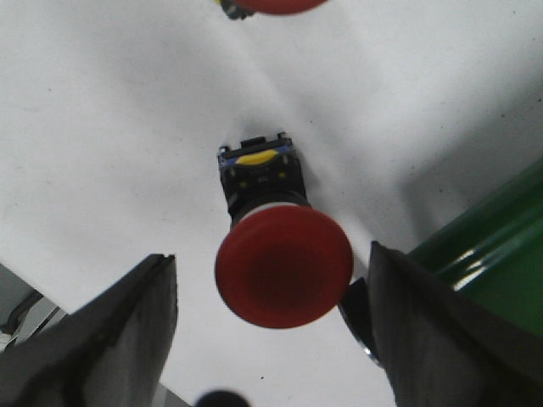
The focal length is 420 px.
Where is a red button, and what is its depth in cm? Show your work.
Location: (283, 266)
Edge pixels: (215, 267), (352, 267)
Size in the image = 352 - 215 = 137 px
Physical size ≈ 3.7 cm
Distance from the camera = focal length · physical size / size in the image = 420 · 3.7 / 137 = 11.3 cm
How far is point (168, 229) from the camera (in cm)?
18.7
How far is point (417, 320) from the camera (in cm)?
9.2
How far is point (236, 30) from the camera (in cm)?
15.8
